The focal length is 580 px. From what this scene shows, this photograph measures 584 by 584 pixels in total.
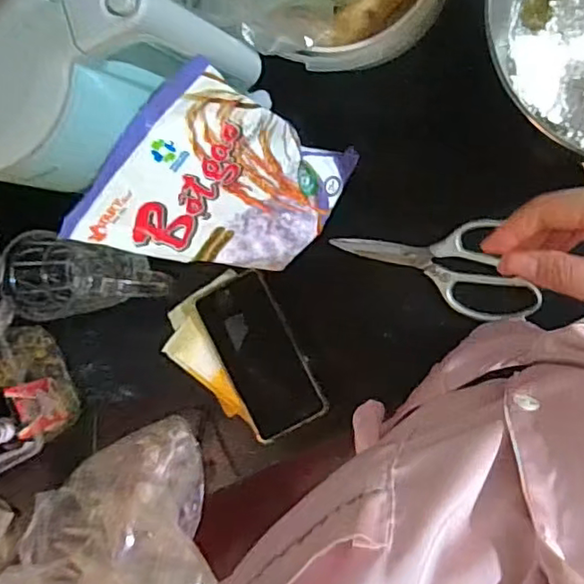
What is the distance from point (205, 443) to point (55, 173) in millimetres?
350

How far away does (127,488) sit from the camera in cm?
63.3

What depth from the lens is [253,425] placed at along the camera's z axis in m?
0.62

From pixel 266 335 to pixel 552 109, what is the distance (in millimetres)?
348

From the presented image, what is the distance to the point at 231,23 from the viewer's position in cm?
44.8

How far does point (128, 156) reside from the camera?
44.4 cm

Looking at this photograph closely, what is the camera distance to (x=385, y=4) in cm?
49.1

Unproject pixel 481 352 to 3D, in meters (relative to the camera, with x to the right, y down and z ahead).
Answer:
(0.142, 0.044, 0.415)

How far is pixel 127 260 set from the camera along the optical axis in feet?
2.07

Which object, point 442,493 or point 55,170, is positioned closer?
point 442,493

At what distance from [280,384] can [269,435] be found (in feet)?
0.17

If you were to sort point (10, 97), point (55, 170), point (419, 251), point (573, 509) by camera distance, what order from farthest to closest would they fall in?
1. point (419, 251)
2. point (55, 170)
3. point (10, 97)
4. point (573, 509)

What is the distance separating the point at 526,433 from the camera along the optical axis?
0.24 meters

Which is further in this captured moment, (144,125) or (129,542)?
(129,542)

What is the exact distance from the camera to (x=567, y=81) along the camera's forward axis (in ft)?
1.38

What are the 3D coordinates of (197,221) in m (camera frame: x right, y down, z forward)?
(-0.068, -0.059, 0.489)

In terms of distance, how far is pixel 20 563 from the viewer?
725 millimetres

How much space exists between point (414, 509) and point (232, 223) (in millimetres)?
333

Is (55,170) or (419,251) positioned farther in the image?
(419,251)

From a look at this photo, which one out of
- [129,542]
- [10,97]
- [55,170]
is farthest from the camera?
[129,542]

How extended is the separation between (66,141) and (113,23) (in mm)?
85

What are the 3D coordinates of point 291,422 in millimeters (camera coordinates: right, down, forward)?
(8, 125, 604)

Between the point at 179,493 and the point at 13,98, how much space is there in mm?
414
